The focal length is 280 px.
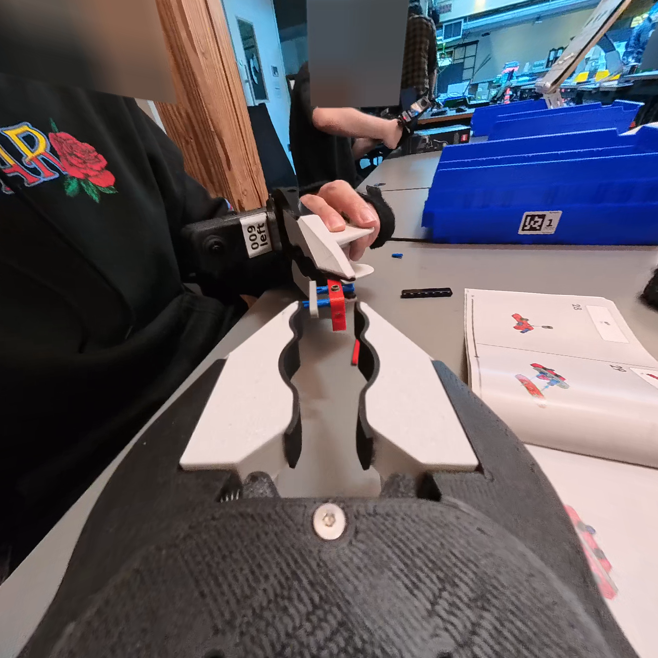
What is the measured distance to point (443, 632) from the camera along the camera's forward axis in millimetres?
38

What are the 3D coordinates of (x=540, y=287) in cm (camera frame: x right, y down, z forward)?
(23.2, -4.6, 30.3)

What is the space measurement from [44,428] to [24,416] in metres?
0.019

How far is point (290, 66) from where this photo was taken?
13.879 ft

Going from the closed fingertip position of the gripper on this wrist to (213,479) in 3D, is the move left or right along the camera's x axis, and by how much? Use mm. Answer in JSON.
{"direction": "left", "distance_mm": 25}

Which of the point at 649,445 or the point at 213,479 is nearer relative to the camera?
the point at 213,479

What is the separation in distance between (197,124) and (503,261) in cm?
79.7

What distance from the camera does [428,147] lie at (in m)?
1.114

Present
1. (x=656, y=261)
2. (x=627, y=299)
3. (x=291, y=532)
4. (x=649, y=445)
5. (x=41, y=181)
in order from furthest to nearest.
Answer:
1. (x=656, y=261)
2. (x=627, y=299)
3. (x=41, y=181)
4. (x=649, y=445)
5. (x=291, y=532)

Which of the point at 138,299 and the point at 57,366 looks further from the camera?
the point at 138,299

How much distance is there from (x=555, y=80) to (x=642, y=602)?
136.3 centimetres

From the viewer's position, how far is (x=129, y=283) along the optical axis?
280 millimetres

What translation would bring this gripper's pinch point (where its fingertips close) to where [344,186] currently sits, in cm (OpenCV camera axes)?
(1.3, -10.6, 8.1)

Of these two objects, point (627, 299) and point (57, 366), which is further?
point (627, 299)

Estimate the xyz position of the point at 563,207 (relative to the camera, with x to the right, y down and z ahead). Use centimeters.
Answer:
(28.9, -15.0, 34.0)

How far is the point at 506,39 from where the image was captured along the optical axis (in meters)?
4.391

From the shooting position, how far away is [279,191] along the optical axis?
21.6 centimetres

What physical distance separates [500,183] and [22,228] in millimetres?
476

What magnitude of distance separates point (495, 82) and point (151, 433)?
6.411 metres

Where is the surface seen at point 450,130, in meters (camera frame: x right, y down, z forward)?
(0.484, -0.790, 1.096)

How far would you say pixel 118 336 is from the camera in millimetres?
269

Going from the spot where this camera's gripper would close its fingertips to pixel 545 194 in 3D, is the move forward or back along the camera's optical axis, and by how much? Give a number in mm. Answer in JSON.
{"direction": "forward", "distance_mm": 184}

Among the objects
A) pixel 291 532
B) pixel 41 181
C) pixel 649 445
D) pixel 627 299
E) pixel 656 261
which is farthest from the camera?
pixel 656 261

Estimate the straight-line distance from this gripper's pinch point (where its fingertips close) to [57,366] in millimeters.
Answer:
232

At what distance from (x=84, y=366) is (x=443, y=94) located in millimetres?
6119

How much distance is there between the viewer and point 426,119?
2292 millimetres

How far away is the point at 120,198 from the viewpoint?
275 mm
